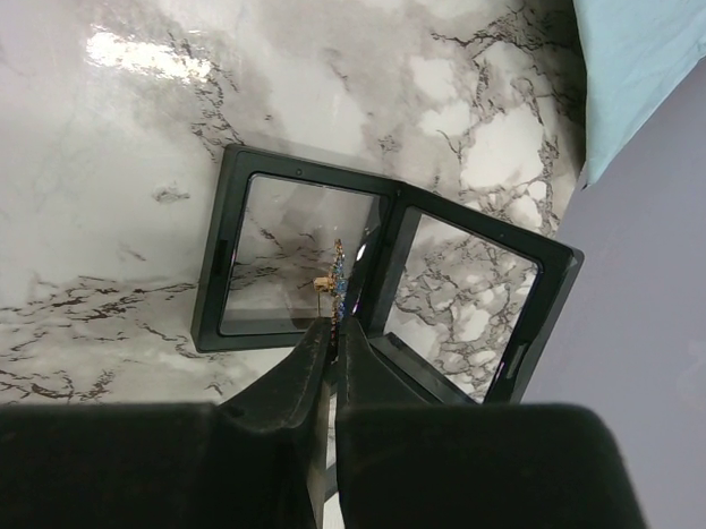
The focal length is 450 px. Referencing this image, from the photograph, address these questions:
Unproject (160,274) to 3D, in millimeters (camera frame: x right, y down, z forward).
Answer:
(-61, 3, 141)

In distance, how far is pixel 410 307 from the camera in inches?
8.48

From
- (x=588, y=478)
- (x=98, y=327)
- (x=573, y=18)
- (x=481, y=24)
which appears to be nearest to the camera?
(x=588, y=478)

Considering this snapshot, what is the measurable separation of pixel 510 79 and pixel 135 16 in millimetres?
147

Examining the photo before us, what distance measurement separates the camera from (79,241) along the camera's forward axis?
125 millimetres

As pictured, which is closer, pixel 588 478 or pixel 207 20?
pixel 588 478

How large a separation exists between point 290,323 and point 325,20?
0.348 feet

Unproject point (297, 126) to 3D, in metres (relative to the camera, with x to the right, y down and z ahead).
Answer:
(-0.018, -0.046, 0.147)

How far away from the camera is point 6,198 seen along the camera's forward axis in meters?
0.11

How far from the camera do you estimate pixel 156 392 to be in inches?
6.21

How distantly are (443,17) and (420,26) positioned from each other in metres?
0.01

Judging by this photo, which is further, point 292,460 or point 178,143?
point 178,143

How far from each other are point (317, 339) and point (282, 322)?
0.06m

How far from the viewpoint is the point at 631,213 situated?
0.28 meters

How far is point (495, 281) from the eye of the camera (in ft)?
0.81

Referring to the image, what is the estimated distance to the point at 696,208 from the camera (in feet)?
0.82

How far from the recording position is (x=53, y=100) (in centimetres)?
10.9

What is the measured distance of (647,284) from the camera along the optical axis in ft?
0.88

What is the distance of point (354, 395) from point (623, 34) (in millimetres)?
164

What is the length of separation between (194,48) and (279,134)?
0.114ft

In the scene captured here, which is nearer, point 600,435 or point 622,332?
point 600,435

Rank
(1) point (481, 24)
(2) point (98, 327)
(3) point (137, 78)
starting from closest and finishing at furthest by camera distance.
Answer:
(3) point (137, 78)
(2) point (98, 327)
(1) point (481, 24)

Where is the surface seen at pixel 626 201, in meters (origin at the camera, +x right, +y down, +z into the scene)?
(0.173, -0.040, 0.279)
